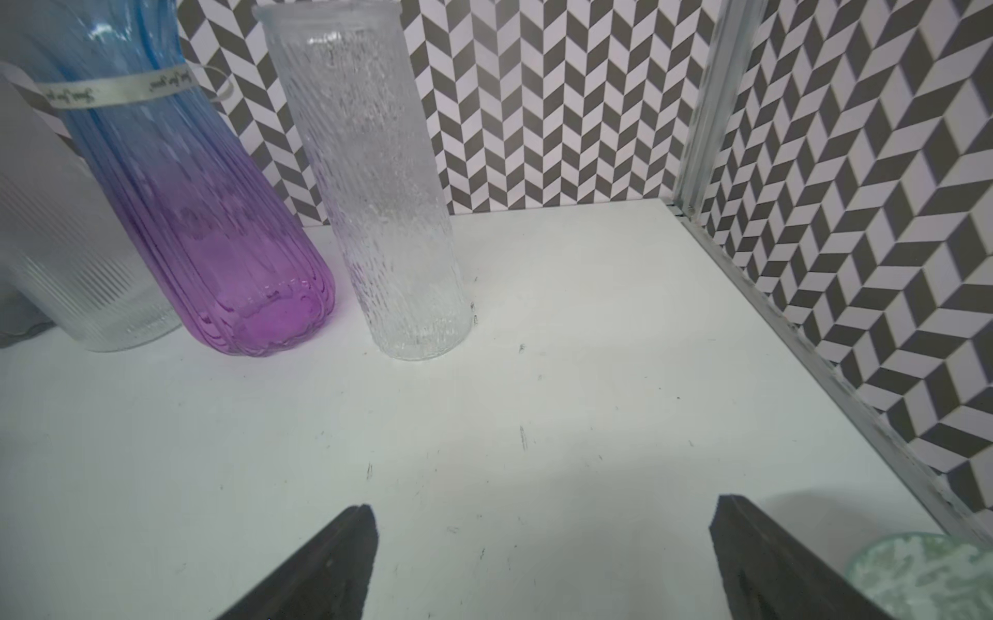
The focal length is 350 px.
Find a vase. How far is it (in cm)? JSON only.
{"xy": [336, 44], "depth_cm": 16.0}
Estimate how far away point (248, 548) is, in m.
0.181
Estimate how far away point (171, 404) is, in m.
0.244
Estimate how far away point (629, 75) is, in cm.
43.4
